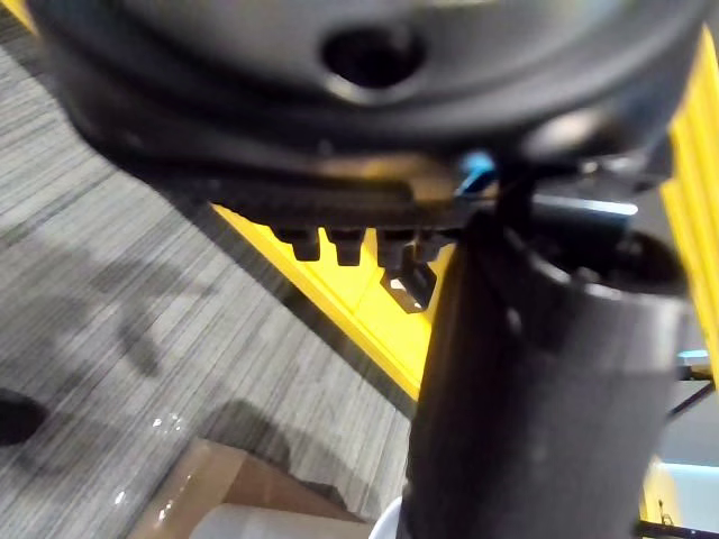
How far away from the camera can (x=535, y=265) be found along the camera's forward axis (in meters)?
0.045

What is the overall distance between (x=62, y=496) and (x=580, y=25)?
72.8cm

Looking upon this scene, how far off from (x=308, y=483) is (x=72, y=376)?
0.512 metres

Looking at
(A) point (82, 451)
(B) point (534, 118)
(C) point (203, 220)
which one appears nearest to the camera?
(B) point (534, 118)

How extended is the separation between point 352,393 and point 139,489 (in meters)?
0.500

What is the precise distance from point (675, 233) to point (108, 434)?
0.781 m

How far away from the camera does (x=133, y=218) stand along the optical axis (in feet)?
2.001

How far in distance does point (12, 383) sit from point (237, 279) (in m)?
0.373

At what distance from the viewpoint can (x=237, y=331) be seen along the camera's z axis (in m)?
0.705

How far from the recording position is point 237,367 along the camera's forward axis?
2.267 ft

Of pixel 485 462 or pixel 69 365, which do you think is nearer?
pixel 485 462

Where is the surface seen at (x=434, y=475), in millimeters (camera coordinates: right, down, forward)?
(11, 35, 62)

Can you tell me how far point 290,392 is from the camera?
2.543 ft

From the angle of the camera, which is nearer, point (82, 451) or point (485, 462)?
point (485, 462)

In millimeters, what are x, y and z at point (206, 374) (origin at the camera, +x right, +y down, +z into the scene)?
(-324, 169, 644)

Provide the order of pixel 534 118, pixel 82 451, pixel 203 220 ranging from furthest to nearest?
1. pixel 203 220
2. pixel 82 451
3. pixel 534 118

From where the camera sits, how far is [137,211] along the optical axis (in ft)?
2.023

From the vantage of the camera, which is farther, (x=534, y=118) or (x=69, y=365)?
(x=69, y=365)

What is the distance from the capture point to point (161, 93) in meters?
0.043

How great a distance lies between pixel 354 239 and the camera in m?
0.108

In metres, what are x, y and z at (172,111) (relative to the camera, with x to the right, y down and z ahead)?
(-0.027, -0.023, 0.045)

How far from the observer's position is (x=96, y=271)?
1.829 feet

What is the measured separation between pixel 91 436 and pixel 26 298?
0.752 ft
